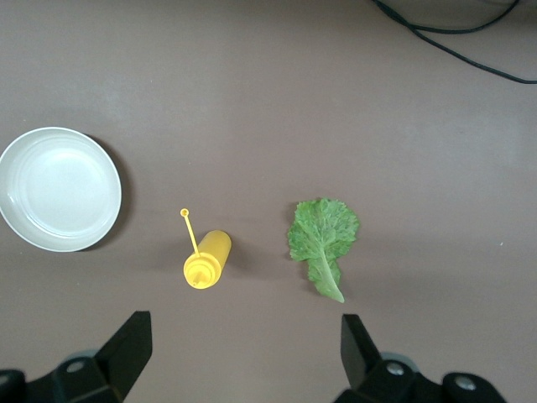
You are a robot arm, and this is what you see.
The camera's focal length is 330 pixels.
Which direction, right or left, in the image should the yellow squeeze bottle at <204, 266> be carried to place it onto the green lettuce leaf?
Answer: Right.
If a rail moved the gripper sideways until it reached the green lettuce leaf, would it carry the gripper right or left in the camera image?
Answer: Right.
